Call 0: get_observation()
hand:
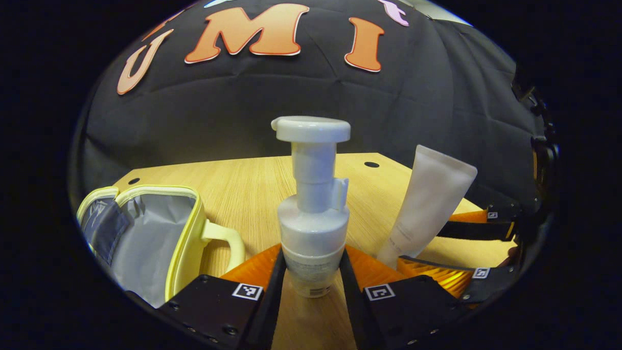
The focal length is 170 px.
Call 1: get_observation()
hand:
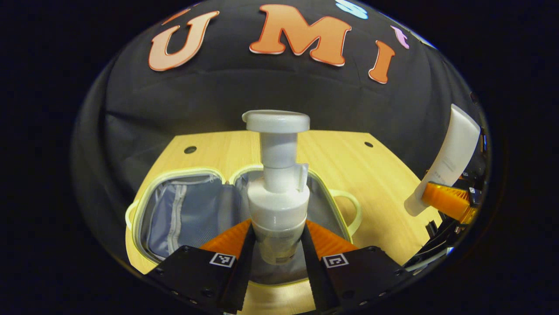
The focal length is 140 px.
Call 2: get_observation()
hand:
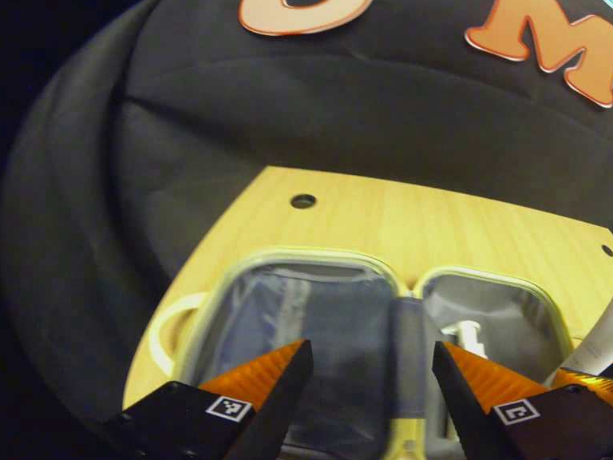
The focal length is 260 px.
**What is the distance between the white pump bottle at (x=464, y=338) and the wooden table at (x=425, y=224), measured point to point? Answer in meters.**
0.302 m

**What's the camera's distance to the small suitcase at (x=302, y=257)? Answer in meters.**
0.345 m

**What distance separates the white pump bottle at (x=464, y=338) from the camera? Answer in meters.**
0.258 m

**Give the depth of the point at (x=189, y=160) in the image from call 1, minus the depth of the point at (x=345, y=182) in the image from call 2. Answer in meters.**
-0.212 m

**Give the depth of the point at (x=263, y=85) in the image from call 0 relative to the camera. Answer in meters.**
0.435 m

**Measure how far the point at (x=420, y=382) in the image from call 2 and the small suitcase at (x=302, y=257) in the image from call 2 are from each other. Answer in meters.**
0.228 m

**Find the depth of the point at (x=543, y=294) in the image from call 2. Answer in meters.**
0.228 m

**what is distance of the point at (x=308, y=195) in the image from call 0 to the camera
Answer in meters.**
0.088 m

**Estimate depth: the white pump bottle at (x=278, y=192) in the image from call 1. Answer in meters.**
0.092 m

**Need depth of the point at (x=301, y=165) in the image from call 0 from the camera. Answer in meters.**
0.081 m

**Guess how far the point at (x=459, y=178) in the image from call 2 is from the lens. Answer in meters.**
0.526 m

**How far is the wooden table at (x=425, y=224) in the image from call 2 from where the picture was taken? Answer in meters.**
0.496 m

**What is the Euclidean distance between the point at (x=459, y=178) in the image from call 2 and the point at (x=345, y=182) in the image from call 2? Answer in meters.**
0.286 m

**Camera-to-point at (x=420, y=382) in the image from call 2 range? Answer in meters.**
0.186 m

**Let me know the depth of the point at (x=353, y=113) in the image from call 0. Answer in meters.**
0.543 m

